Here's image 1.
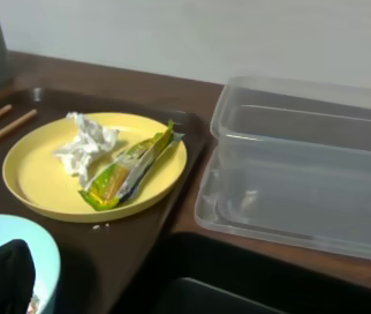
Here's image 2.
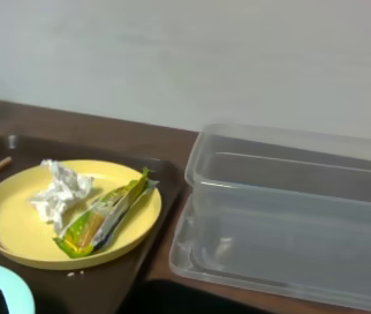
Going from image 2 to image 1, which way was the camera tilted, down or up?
Down

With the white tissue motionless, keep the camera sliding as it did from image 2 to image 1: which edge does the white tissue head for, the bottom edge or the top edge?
The top edge

